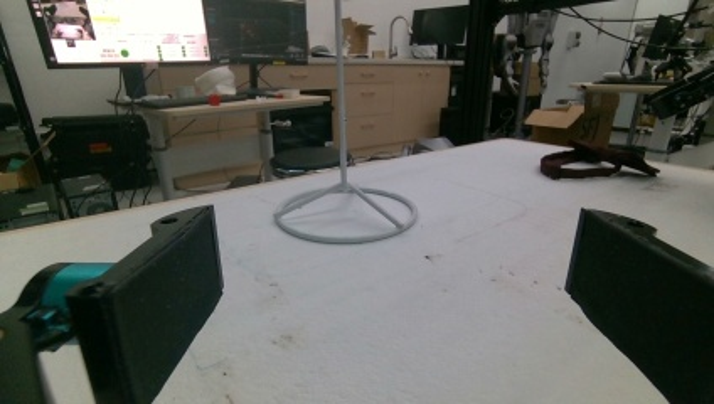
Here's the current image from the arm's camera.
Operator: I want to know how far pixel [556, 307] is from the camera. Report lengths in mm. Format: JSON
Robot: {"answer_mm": 220}
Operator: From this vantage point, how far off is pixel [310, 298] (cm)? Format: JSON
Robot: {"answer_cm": 23.0}
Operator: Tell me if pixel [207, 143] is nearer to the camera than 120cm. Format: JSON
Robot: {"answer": false}
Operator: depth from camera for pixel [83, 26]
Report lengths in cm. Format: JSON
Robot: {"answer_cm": 130.5}
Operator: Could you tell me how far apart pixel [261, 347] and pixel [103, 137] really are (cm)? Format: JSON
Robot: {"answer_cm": 267.3}
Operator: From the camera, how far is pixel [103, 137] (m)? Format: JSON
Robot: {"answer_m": 2.304}
